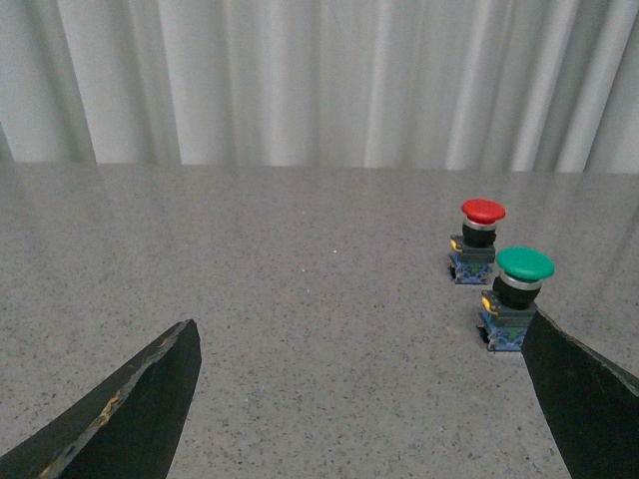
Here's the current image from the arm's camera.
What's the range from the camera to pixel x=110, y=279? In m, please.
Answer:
It's 0.386 m away.
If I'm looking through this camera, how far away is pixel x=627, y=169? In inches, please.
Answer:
The depth is 27.3 in.
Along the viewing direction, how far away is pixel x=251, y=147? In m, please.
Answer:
Estimated at 0.692 m.
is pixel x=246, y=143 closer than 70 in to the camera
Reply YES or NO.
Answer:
YES
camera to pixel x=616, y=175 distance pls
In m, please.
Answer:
Maybe 0.673 m.
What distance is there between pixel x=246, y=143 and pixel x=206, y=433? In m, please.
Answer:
roughly 0.539 m
